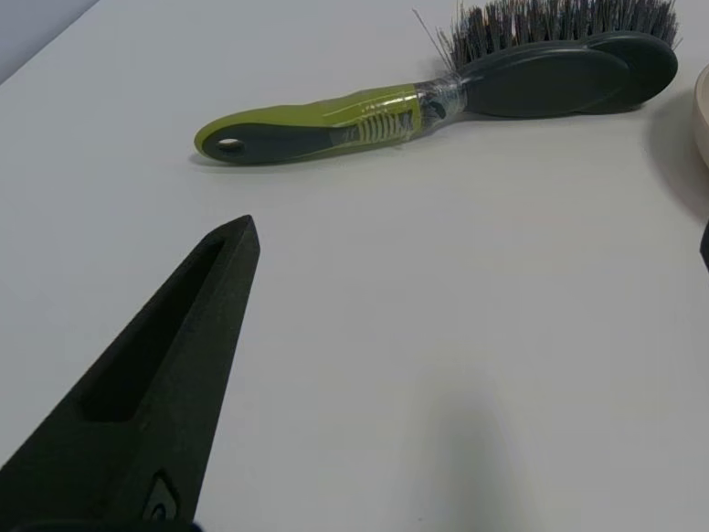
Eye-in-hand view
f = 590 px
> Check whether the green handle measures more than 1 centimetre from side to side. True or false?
true
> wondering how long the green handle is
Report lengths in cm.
approximately 11.6 centimetres
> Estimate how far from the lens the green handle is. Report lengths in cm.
approximately 29.8 centimetres
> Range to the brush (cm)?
approximately 32.5 centimetres
